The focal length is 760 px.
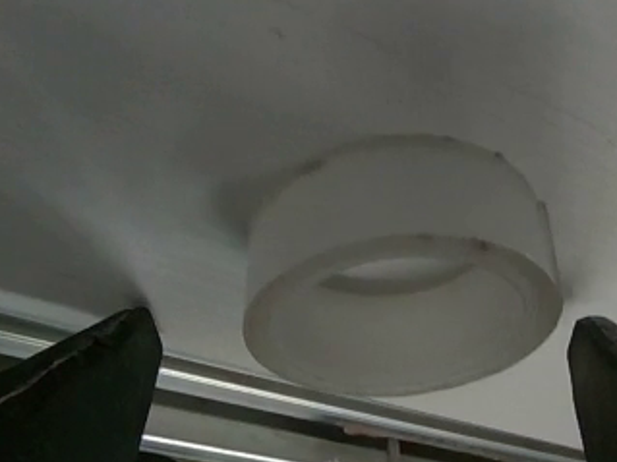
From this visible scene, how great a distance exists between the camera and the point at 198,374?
7.21 inches

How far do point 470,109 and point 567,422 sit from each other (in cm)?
12.1

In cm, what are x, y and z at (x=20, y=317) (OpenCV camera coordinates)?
(-5.7, 1.7, 15.6)

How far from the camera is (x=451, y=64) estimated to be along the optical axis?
0.339ft

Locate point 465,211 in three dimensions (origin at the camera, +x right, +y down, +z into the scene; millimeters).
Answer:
(22, -3, 107)

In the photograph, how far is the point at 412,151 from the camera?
0.112m

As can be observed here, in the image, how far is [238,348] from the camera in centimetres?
16.6

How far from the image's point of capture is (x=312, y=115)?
112 millimetres

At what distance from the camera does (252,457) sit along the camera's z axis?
0.217 metres

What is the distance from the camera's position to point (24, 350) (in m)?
0.165

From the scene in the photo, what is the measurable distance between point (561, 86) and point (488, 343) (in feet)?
0.162

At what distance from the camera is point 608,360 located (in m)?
0.119

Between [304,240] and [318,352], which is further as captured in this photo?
[318,352]

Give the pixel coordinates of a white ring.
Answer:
(403, 265)

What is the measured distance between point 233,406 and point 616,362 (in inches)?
4.65

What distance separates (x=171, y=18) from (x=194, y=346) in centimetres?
8.4

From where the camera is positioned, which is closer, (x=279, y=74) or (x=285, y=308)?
(x=279, y=74)
